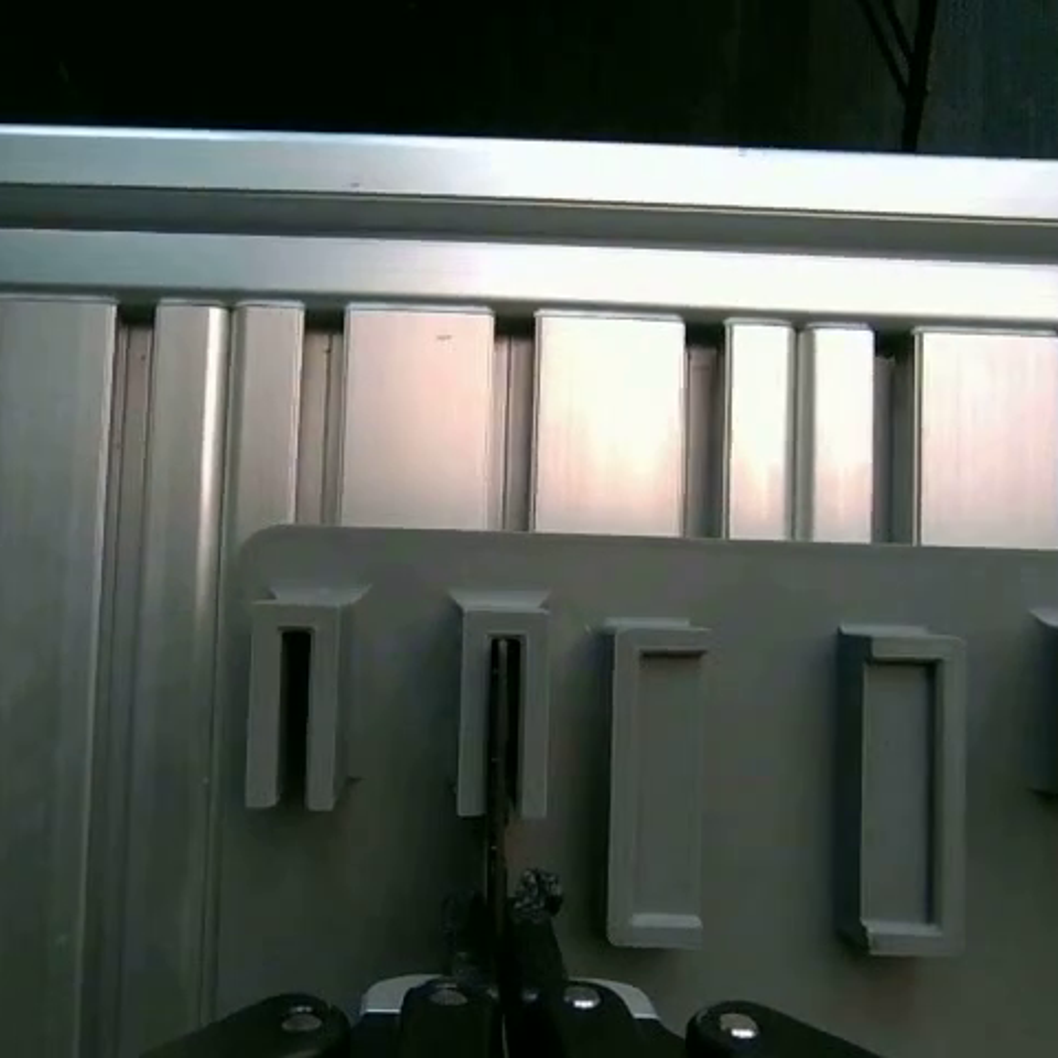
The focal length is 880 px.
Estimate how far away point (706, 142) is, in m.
1.01
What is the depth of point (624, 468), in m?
0.18
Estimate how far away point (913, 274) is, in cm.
18.3
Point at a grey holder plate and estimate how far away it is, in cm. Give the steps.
Location: (785, 761)
Opposite edges: (666, 1013), (682, 540)
Size in pixels = √((682 − 666)² + (1013 − 540)²) = 473 px
Actual size ≈ 9.3 cm
Distance = focal length × actual size ÷ size in pixels = 880 × 9.3 ÷ 473 = 17.3 cm
